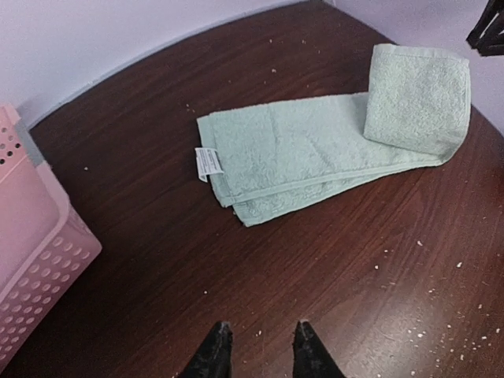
| the pink basket at x=48, y=246 side relative to gripper (left/right) | left |
| the white care label at x=207, y=161 side relative to gripper (left/right) | left |
| the light blue towel at x=289, y=155 side relative to gripper (left/right) | right |
| Image-frame vertical shift to point the gripper at the white care label at x=207, y=161 | up |
| the light blue towel at x=289, y=155 forward offset from the jaw tips along the gripper's axis | 212 mm |
| the pink basket at x=48, y=246 forward separation from the gripper tips along the gripper's axis | 52 mm |
